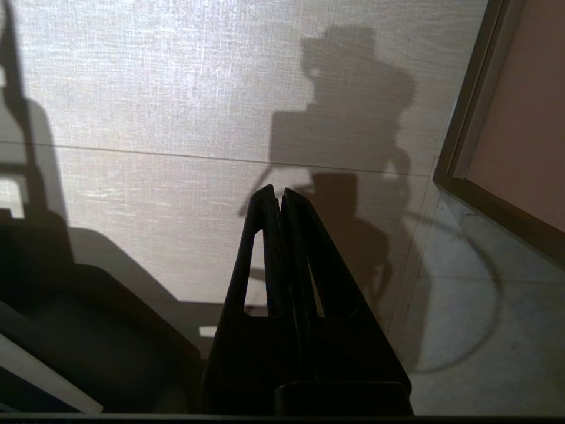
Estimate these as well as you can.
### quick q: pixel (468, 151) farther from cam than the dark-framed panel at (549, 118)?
yep

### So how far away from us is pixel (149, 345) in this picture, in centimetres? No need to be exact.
About 46cm.

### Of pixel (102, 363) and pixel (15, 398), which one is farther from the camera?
I'd go with pixel (102, 363).

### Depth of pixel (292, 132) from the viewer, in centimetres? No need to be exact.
42cm from the camera.

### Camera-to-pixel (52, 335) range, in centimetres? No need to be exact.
About 31cm.

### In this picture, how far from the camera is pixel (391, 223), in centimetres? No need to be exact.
46cm from the camera.

